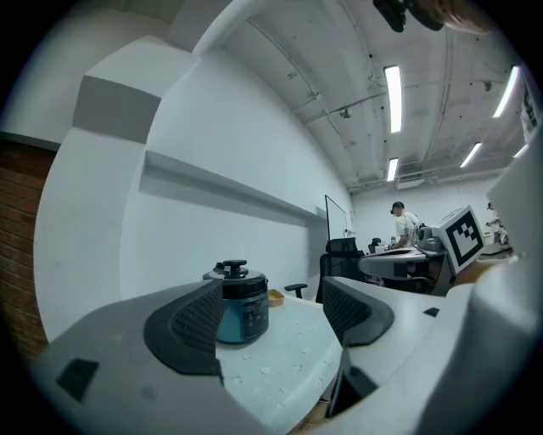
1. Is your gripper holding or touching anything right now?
No, the fingers are open and don't appear to be gripping anything.
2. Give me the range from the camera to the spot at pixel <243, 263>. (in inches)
~18.3in
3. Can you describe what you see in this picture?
Between my gripper's fingers there is a teal and black pot-like appliance on a wet white surface, with a white wall behind it and an office area with people in the background.
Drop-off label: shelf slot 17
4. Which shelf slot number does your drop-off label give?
Slot 17
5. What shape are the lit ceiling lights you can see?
Long, thin rectangles
